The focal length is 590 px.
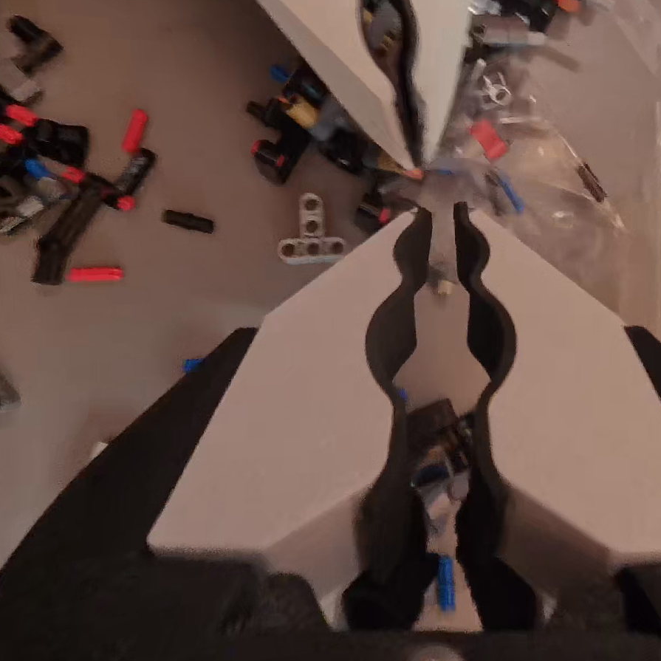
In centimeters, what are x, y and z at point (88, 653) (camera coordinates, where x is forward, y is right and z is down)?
(6.3, -2.1, 2.9)

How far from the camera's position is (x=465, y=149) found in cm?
20.2

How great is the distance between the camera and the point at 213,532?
7.1 cm

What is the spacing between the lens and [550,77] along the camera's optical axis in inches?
8.59

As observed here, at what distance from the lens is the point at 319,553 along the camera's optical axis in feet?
0.232

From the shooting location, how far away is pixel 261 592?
0.212 ft

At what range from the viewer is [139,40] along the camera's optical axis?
22.5 cm

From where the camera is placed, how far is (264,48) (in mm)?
223

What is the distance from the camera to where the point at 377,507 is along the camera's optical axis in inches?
2.84

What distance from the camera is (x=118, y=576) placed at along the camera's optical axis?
6.9cm
